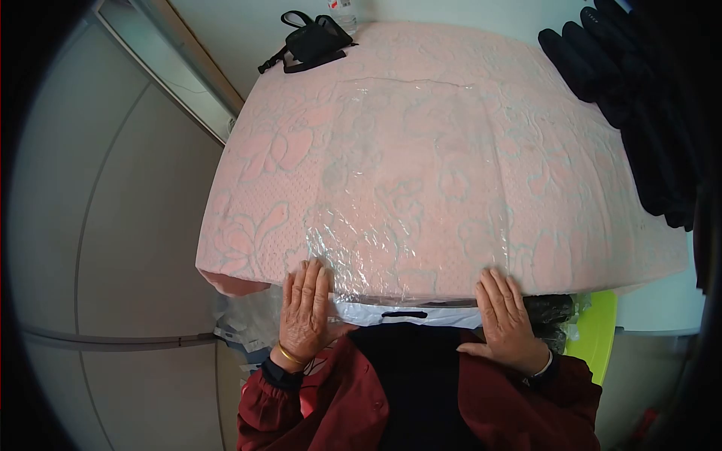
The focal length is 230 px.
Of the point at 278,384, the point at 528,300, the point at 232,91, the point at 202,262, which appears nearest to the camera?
the point at 278,384

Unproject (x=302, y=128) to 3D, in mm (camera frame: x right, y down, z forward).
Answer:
(-112, -212, 409)

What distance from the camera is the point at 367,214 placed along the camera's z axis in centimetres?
34.5

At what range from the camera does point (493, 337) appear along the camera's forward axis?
0.261 metres

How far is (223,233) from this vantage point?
0.378m

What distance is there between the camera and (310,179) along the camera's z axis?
37.8 cm

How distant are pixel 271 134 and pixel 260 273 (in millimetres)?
281

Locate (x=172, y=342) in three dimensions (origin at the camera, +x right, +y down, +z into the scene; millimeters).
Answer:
(-886, 505, 731)

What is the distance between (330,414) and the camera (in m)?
0.242

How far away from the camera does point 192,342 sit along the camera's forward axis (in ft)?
2.819

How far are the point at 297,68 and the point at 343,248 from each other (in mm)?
480

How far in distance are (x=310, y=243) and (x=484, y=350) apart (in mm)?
316

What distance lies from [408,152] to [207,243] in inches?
16.12

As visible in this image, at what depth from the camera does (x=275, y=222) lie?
36.7 cm

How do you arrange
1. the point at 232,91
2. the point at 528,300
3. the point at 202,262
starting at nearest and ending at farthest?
the point at 202,262 → the point at 528,300 → the point at 232,91

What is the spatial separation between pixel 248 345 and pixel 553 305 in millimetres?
1270

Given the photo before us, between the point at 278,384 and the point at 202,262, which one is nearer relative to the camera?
the point at 278,384

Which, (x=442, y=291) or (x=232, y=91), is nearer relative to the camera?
(x=442, y=291)

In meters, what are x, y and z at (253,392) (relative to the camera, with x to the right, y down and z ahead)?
(-0.173, 0.256, 0.284)

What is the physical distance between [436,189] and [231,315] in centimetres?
112.5

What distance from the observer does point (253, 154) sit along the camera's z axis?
1.354 feet

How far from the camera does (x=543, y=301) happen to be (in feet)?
1.909
